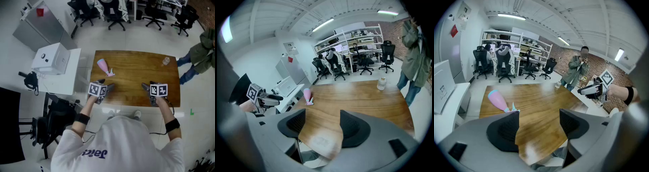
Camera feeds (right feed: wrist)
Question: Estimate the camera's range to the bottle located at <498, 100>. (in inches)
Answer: ~10.1 in

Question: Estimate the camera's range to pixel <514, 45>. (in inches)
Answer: ~71.7 in

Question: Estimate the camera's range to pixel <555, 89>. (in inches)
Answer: ~27.3 in

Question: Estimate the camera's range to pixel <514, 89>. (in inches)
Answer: ~18.3 in

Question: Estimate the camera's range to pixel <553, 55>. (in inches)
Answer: ~198.9 in

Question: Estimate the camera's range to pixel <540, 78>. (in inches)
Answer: ~108.5 in

